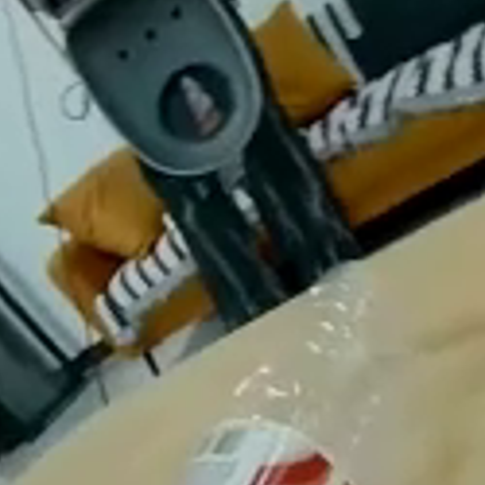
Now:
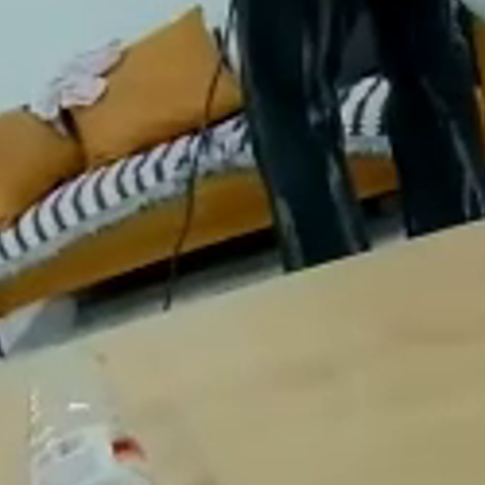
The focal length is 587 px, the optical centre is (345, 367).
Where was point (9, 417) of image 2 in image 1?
[163, 431]
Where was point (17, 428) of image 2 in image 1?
[174, 441]
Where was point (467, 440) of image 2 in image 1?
out of view
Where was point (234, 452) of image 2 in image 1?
[467, 408]
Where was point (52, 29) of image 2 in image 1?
hidden
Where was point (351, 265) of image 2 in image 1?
out of view
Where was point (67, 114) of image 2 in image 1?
hidden
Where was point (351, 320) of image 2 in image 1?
out of view
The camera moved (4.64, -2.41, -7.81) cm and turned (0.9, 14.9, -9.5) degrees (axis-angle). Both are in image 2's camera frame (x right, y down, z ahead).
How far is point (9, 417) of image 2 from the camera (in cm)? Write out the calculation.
Match in image 1: (163, 431)
Lens distortion: too large to triangulate
Estimated depth ≈ 44.4 cm
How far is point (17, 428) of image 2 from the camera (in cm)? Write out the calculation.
Match in image 1: (174, 441)
Lens distortion: too large to triangulate
Estimated depth ≈ 42.5 cm
